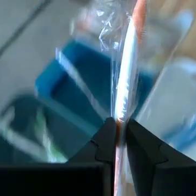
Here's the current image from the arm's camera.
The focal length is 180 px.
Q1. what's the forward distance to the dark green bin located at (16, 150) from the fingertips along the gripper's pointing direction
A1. 17.8 centimeters

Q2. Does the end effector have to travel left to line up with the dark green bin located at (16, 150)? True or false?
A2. true

